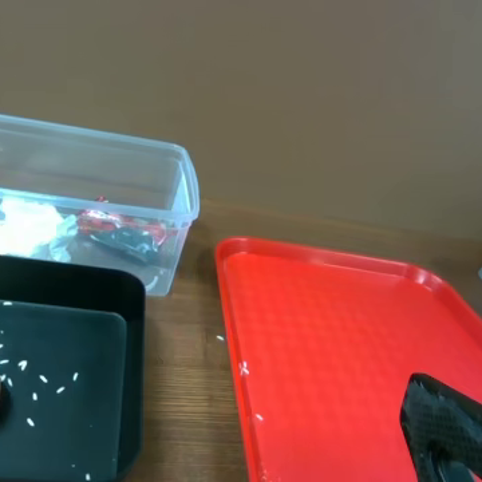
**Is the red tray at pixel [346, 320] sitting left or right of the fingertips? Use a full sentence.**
Relative to my fingers, the red tray at pixel [346, 320] is on my right.

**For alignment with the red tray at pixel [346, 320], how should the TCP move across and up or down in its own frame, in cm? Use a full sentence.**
To center the red tray at pixel [346, 320] on the tool axis, the gripper moves 15.5 centimetres to the right and 19.8 centimetres down.

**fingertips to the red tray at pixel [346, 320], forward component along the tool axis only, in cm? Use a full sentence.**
The axial distance from the jaws to the red tray at pixel [346, 320] is 29.7 centimetres.

